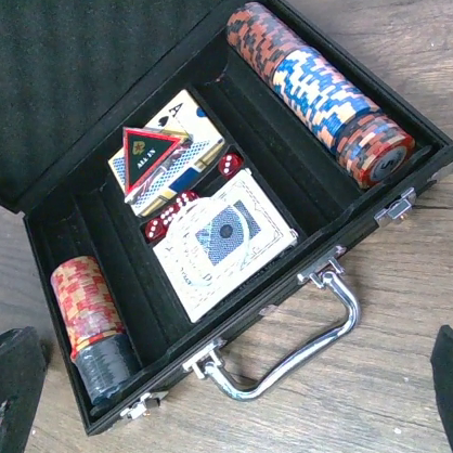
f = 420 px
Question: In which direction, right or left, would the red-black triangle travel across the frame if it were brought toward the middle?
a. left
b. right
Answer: b

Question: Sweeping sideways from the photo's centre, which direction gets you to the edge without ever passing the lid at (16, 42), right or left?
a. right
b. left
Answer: a

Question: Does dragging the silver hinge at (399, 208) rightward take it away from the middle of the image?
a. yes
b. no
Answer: a

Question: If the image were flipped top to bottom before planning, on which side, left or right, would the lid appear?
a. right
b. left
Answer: b

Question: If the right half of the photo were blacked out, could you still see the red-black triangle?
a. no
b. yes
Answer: b

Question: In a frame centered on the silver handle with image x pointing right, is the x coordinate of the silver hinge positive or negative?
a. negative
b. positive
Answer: b

